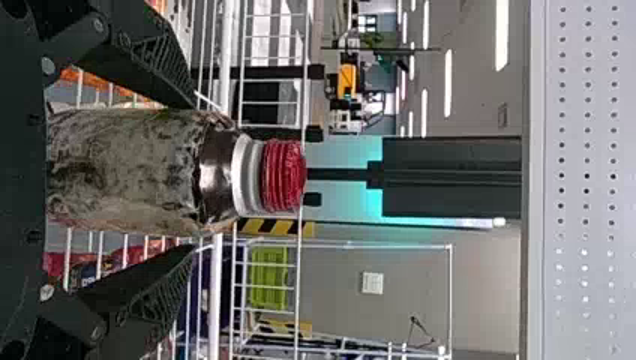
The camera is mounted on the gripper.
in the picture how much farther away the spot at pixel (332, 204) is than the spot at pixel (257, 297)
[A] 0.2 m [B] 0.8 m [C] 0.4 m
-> C
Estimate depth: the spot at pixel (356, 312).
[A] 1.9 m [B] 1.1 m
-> A
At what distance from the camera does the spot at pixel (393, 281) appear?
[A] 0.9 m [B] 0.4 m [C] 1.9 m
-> C
